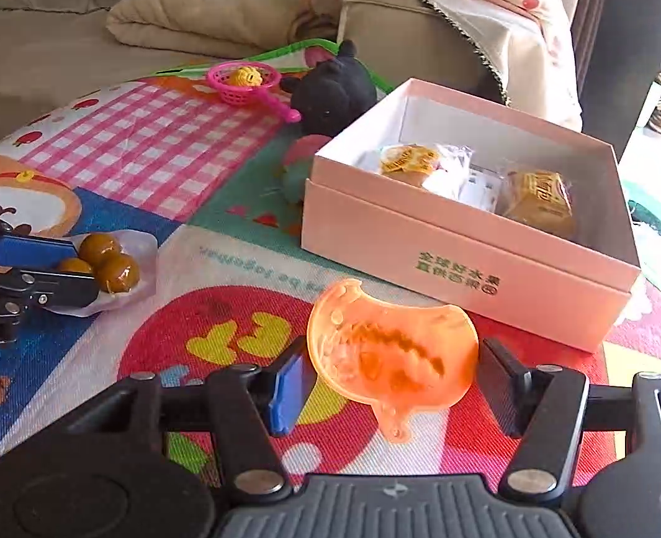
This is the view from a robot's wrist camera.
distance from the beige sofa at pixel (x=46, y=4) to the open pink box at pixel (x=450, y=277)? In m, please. 1.748 m.
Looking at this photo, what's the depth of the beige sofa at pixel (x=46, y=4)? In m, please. 1.231 m.
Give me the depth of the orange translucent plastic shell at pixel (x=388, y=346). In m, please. 0.126 m.
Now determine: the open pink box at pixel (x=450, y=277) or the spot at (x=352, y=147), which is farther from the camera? The spot at (x=352, y=147).
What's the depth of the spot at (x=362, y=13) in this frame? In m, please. 0.491 m.
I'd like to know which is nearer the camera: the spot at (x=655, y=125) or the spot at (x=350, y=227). The spot at (x=350, y=227).
